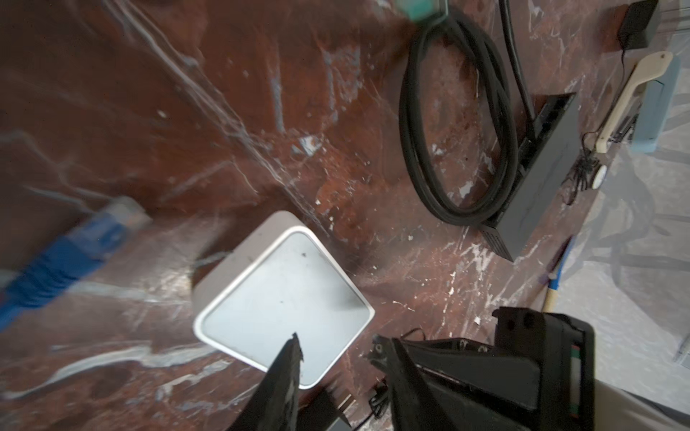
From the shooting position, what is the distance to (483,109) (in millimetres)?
214

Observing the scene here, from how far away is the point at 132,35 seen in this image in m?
0.09

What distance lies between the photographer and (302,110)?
127 mm

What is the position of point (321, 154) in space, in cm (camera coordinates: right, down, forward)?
(-1.3, -3.3, 14.1)

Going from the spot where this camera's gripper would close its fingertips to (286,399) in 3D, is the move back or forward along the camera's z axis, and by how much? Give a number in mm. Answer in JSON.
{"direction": "back", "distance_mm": 19}

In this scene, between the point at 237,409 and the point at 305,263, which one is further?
the point at 237,409

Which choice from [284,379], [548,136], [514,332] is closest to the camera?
[284,379]

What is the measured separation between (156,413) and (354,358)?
148 mm

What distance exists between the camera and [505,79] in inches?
7.83

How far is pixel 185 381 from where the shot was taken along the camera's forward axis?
0.14 m

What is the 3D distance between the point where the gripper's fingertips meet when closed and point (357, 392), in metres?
0.20

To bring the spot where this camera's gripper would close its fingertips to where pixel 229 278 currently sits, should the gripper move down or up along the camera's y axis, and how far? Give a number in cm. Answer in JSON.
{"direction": "up", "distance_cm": 2.2}

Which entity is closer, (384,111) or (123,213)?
(123,213)

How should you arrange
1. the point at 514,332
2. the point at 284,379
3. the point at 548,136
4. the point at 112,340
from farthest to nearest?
1. the point at 548,136
2. the point at 514,332
3. the point at 112,340
4. the point at 284,379

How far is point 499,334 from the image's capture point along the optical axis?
164 mm

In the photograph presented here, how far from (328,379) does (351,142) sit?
190 mm

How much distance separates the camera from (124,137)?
0.305 feet

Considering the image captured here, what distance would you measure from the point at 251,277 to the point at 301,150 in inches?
2.63

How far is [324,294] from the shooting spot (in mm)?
146

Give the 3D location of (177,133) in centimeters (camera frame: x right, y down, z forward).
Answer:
(-7.0, -3.2, 10.1)

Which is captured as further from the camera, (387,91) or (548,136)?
(548,136)

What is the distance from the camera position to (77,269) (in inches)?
3.37

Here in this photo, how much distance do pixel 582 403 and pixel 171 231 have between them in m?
0.21

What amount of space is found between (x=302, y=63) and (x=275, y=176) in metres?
0.05

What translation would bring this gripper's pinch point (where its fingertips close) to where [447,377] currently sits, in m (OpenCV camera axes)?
(0.055, 0.029, 0.033)

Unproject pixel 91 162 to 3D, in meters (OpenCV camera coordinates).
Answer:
(-0.094, -0.018, 0.090)

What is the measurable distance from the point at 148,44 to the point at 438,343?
0.21 m
